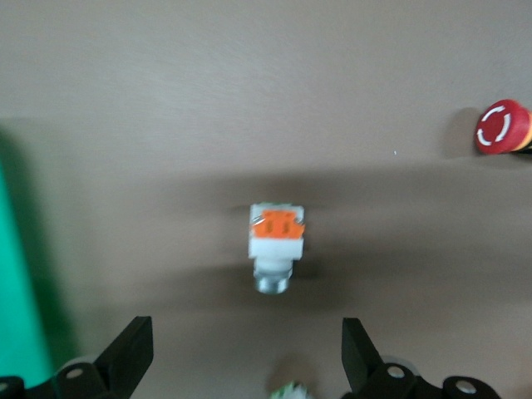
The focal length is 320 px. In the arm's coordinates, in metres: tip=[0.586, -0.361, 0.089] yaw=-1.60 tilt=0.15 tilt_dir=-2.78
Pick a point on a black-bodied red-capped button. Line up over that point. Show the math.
Black-bodied red-capped button: pixel (503, 126)
Going straight down, the gripper lands at: (248, 255)
Error right in the picture ~ 0.173 m
Error up in the picture ~ 0.097 m
Picture right, in the arm's axes = (cos(yaw), sin(yaw)) = (cos(-1.60), sin(-1.60)) = (-0.029, -1.000)
Picture up, in the arm's axes = (-sin(yaw), cos(yaw)) = (1.000, -0.029)
Move = error right * picture right + error up * picture up = 0.173 * (-0.029, -1.000) + 0.097 * (1.000, -0.029) = (0.092, -0.176) m
Target = tip + move = (0.586, -0.361) + (0.092, -0.176) = (0.678, -0.537) m
Length of the move = sqrt(0.092**2 + (-0.176)**2) = 0.199 m
Lined up already (within 0.02 m)? 0.199 >= 0.02, so no
